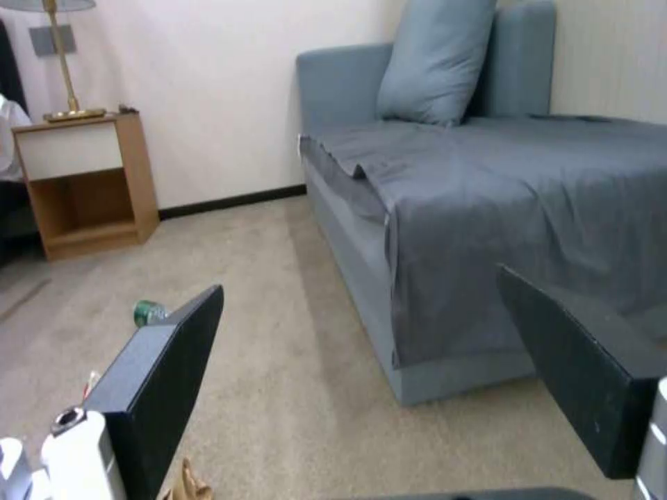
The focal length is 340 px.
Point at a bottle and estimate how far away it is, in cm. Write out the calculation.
Position in the image: (148, 312)
Opposite edges: (133, 315), (164, 307)
Apparent size = √((164 - 133)² + (315 - 307)²) = 32 px
Real size ≈ 8.3 cm
Depth = focal length × real size / apparent size = 340 × 8.3 / 32 = 88.2 cm
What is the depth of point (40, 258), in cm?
152.9
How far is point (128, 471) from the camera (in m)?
0.070
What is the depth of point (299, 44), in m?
1.820
